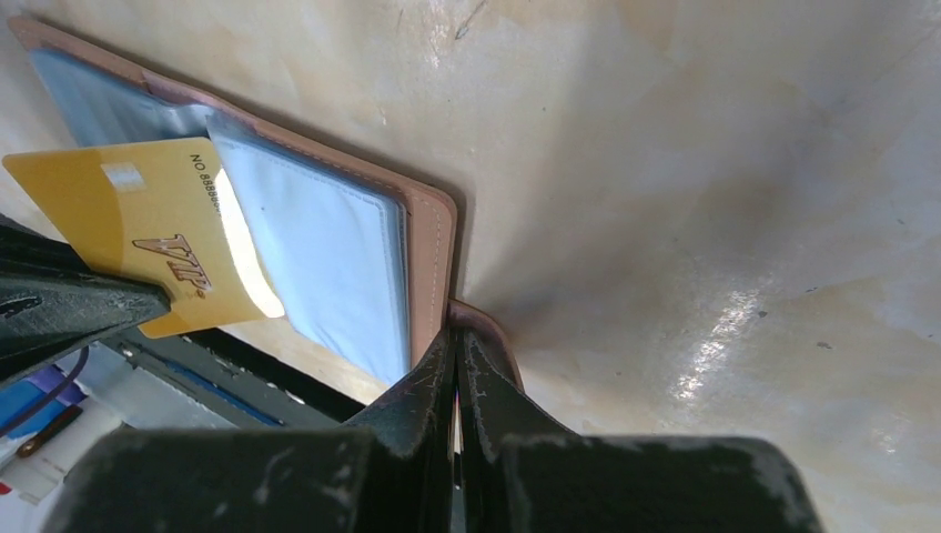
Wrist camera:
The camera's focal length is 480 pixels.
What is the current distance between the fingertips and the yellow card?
10.6 cm
